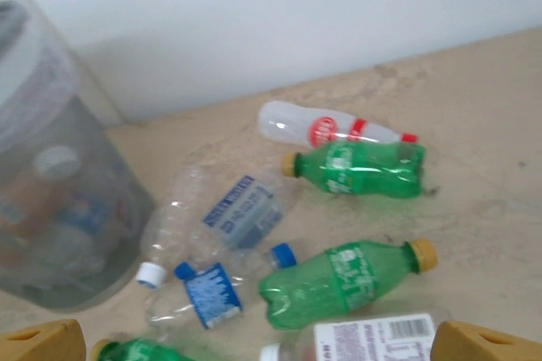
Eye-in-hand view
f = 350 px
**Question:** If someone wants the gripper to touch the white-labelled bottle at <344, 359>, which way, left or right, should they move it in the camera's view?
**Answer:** right

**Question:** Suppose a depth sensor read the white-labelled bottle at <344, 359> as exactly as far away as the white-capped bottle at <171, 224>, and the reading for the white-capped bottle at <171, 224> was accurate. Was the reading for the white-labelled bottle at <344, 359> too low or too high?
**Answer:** too high

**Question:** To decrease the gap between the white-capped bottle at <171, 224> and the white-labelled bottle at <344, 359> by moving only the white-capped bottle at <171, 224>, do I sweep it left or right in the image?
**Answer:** right

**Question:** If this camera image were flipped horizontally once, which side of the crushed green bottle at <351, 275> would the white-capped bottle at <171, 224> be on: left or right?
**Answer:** right

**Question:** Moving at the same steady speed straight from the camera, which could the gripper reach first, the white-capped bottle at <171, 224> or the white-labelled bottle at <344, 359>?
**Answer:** the white-labelled bottle

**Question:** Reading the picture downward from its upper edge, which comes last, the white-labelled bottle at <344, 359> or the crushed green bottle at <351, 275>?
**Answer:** the white-labelled bottle

